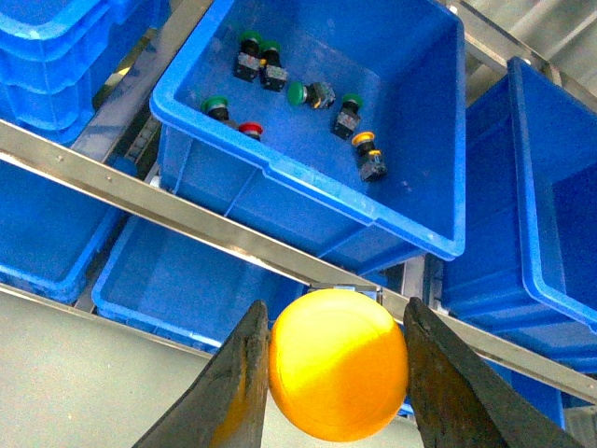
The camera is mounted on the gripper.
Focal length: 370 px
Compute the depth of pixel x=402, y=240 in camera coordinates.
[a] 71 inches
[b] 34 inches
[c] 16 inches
c
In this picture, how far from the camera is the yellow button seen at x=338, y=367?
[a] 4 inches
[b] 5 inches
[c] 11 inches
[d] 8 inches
a
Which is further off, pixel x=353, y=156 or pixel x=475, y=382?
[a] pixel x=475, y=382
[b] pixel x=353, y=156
b
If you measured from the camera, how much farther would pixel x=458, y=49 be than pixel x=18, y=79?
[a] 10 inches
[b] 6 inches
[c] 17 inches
a
